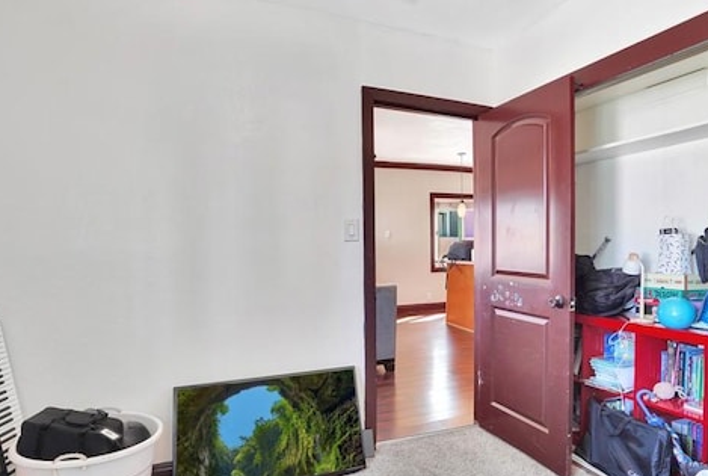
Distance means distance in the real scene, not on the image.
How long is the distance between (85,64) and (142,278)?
3.30ft

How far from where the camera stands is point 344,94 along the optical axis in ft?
8.66

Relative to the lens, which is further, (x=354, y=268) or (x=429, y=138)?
(x=429, y=138)

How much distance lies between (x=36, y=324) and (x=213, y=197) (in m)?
0.94

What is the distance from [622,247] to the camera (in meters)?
2.54

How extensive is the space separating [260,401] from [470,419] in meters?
1.46

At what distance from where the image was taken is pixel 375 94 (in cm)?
268

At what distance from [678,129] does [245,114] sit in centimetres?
206

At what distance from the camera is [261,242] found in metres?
2.48

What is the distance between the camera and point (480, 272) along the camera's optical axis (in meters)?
2.85

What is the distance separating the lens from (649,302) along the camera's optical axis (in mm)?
2140

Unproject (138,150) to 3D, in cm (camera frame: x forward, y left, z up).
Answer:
(229, 101, 41)

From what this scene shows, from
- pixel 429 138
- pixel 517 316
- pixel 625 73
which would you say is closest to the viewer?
pixel 625 73

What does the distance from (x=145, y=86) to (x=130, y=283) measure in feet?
3.07

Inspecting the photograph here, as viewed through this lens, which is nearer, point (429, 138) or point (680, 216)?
point (680, 216)

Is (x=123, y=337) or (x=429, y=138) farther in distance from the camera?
(x=429, y=138)

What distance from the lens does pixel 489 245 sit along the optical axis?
2782 mm

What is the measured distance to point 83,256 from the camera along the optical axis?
2.20 m

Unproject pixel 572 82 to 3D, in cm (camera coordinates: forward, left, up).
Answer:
(220, -107, 76)

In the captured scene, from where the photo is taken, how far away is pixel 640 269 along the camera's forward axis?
2178mm

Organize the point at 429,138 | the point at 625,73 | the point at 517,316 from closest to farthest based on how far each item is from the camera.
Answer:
the point at 625,73 → the point at 517,316 → the point at 429,138

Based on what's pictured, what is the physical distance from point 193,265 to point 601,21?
2338mm

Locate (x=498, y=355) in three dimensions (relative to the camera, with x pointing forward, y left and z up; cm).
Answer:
(268, -87, -70)
